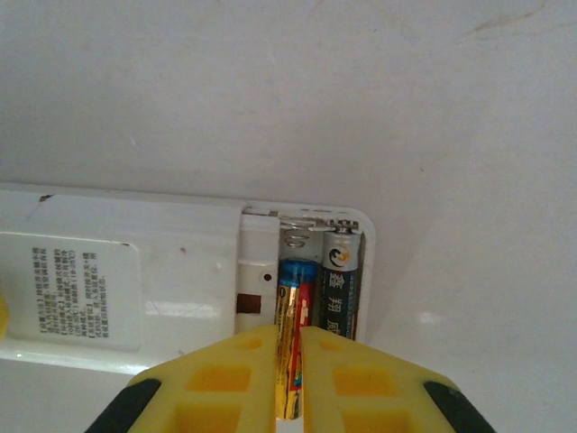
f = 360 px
Prompt: my fingertips and the gold battery at pixel (x=296, y=298): how far apart?
Response: 1.3 centimetres

Prompt: For the fingertips, which is closer: the remote at pixel (x=108, y=271) or the spring at pixel (x=295, y=236)?
1: the remote
2: the spring
Response: 2: the spring

